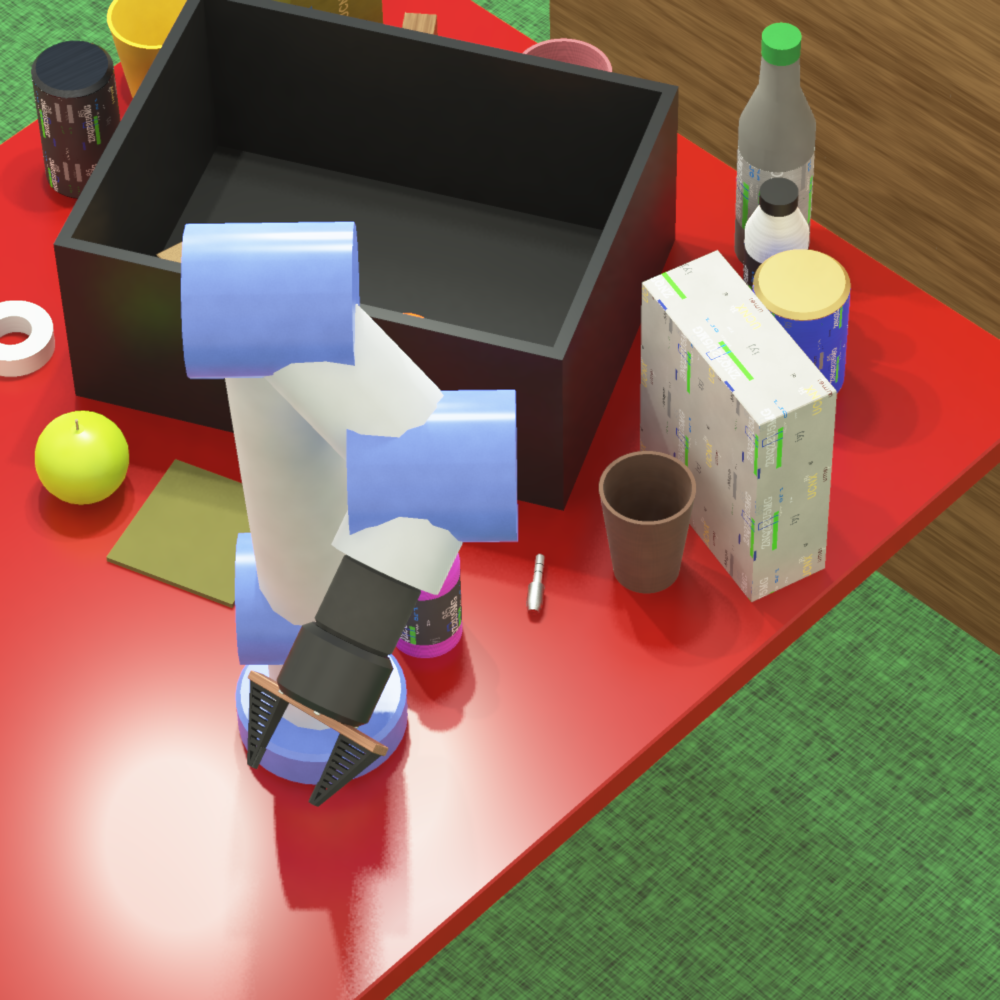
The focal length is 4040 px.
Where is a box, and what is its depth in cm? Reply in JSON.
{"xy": [738, 422], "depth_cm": 288.9}
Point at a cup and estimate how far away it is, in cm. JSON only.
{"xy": [647, 518], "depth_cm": 302.6}
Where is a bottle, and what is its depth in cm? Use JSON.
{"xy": [775, 130], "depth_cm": 311.1}
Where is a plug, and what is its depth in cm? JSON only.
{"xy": [536, 589], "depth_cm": 300.3}
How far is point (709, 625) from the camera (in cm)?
299.4
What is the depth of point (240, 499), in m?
3.076
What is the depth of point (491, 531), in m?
2.463
